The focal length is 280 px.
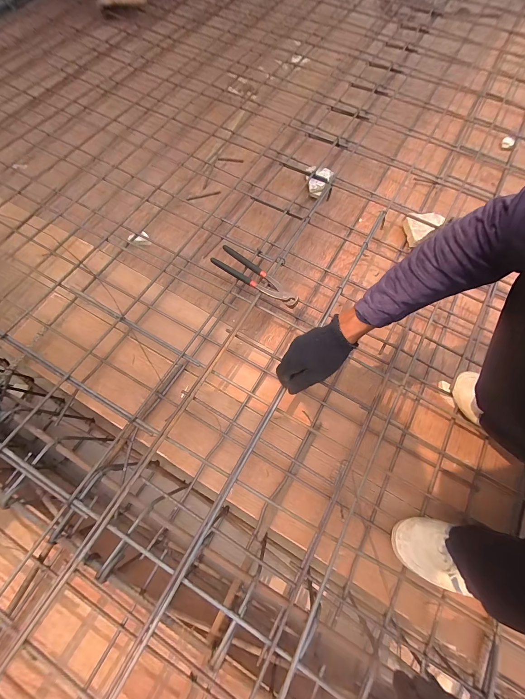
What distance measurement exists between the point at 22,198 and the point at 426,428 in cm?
116.7

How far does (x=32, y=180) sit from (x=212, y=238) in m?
0.558

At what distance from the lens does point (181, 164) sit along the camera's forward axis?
0.800 metres

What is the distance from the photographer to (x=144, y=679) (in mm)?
442

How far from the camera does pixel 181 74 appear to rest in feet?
3.283

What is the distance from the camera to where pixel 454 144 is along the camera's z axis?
88.4 centimetres

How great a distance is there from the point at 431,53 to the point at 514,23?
0.568m

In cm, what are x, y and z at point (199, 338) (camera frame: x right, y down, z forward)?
(-13.6, -2.3, 61.5)

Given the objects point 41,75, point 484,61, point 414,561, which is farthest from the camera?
point 484,61

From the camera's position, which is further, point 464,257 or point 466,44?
point 466,44

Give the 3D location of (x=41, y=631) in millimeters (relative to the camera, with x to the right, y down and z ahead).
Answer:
(-352, 451, 454)

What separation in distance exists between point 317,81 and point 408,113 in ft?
1.081

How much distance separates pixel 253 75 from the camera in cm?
98.4

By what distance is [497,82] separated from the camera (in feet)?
3.403

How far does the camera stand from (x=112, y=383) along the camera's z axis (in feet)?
1.952

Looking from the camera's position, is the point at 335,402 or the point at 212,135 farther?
the point at 212,135

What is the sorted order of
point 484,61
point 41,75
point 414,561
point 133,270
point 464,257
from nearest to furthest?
point 464,257
point 414,561
point 133,270
point 41,75
point 484,61

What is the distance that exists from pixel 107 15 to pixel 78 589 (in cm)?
188.5

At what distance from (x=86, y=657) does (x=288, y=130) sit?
127.0 cm

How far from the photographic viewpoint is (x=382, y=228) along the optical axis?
76.5 centimetres

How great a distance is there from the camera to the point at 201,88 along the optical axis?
3.167 ft

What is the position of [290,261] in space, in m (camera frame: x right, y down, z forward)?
(0.070, -0.222, 0.716)

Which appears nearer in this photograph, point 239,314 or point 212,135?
point 239,314
